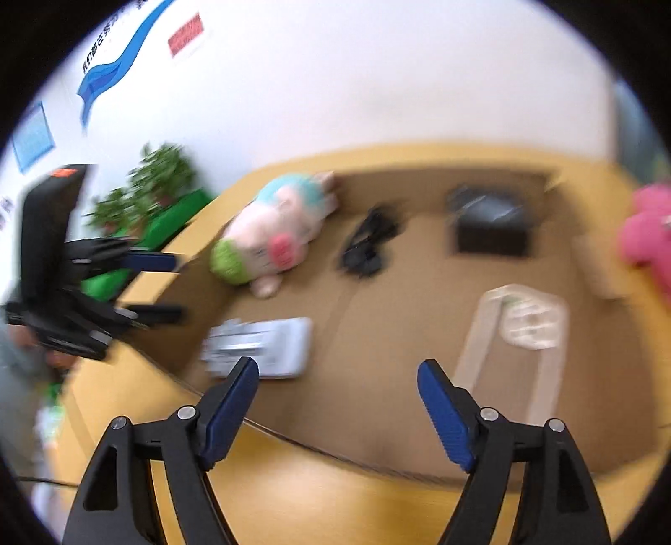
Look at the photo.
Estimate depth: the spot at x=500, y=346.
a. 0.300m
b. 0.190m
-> b
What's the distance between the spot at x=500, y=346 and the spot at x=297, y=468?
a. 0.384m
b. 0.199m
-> b
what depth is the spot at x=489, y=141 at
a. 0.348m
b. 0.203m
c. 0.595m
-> c
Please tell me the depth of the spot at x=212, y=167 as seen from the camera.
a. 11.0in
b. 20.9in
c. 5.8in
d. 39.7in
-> d
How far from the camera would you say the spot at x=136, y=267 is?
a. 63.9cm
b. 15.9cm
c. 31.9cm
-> b
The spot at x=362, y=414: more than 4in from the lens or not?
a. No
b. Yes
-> b
